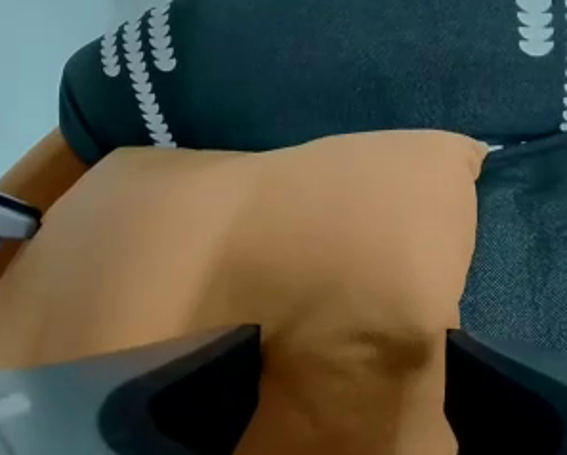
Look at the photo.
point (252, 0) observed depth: 31.9cm
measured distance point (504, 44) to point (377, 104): 17.8cm
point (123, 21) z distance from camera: 44.4cm
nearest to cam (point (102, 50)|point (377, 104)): point (377, 104)
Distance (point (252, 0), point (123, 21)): 29.9cm
